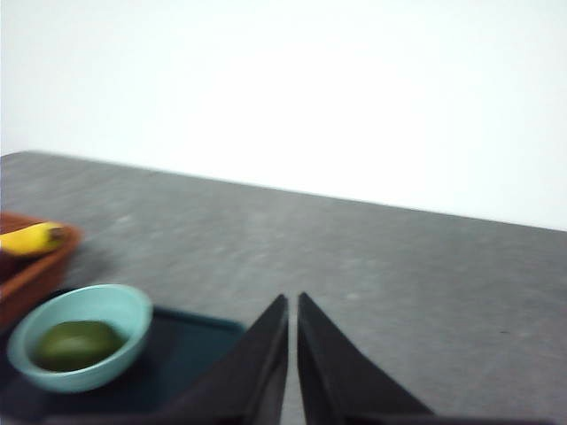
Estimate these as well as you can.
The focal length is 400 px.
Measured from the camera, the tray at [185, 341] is 45.2 centimeters away.
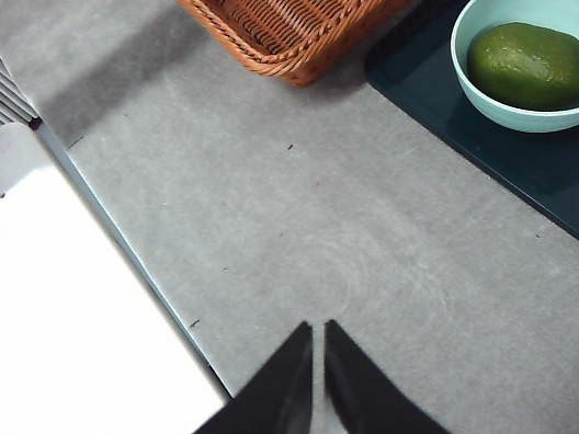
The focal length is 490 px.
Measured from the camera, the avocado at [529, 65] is 31.4 centimeters away.
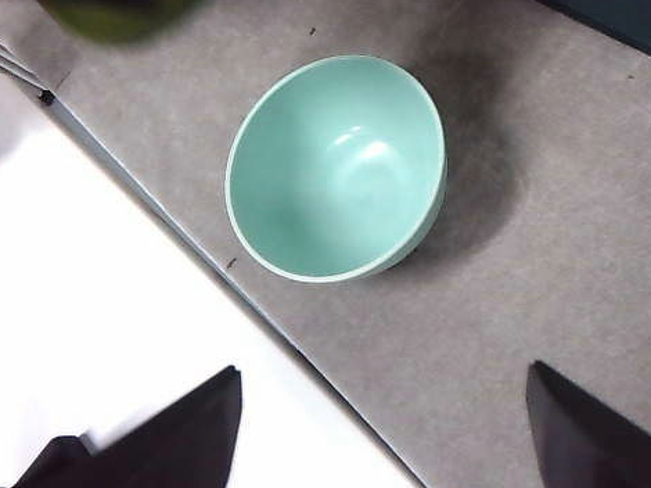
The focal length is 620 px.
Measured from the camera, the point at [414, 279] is 33.5 centimeters away.
